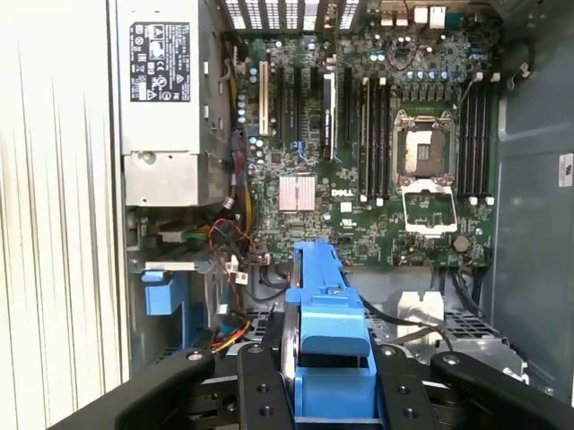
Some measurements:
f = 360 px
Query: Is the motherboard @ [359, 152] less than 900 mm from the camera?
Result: Yes
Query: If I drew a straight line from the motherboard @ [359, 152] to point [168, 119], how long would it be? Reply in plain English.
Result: Straight-line distance, the motherboard @ [359, 152] to point [168, 119]: 238 mm.
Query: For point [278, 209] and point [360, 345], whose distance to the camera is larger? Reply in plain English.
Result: Looking at point [278, 209] and point [360, 345], the one further back is point [278, 209].
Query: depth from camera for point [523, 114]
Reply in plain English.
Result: The estimated depth of point [523, 114] from the camera is 401 mm.
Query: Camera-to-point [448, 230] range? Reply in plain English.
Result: The camera is separated from point [448, 230] by 419 mm.
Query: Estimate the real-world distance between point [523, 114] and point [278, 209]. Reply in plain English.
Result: The Euclidean distance from point [523, 114] to point [278, 209] measures 304 mm.
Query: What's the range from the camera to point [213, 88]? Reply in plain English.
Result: Point [213, 88] is at a depth of 351 mm.
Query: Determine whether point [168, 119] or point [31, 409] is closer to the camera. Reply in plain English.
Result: Depth-wise, of point [168, 119] and point [31, 409], the nearer is point [168, 119].
